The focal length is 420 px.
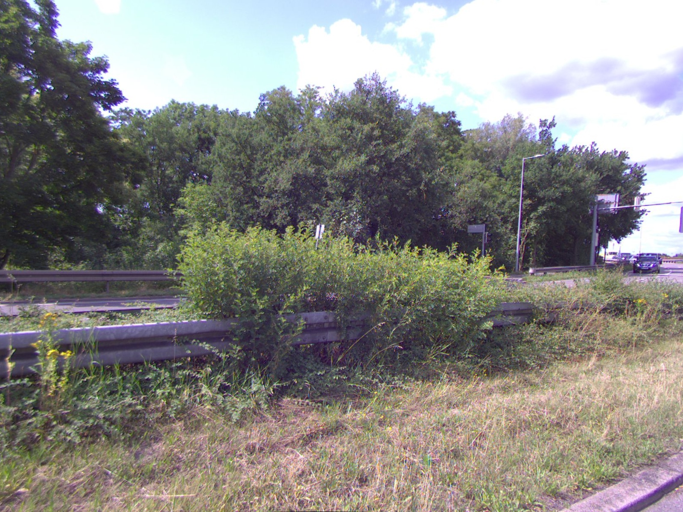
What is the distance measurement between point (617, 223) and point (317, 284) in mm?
50137

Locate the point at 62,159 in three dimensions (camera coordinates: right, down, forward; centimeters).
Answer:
(-874, -290, 1275)

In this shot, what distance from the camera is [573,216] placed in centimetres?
4175

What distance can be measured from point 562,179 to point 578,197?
4.39 metres

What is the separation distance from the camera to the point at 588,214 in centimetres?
4660

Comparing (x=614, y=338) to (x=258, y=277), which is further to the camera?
(x=614, y=338)

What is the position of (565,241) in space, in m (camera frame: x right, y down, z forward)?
(25.81, -1.60, 49.85)

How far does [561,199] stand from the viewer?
34239 mm

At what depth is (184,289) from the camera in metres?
3.52

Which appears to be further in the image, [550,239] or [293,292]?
[550,239]

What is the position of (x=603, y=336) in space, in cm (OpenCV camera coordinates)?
(369, 109, 611)

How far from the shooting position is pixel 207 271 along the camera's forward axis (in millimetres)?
3460

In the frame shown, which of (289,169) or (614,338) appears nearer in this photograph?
(614,338)

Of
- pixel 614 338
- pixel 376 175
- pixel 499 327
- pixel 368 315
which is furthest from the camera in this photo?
pixel 376 175

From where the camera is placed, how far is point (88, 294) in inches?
468

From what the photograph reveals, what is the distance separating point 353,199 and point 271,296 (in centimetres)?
1845

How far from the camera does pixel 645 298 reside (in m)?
7.35

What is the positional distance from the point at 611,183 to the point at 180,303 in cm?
4767

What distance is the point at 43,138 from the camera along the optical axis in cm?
1276

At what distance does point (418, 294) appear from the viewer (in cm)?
434

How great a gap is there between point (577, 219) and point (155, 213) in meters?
39.1

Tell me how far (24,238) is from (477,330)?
15.2 m

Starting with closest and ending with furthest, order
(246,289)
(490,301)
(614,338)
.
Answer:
(246,289), (490,301), (614,338)
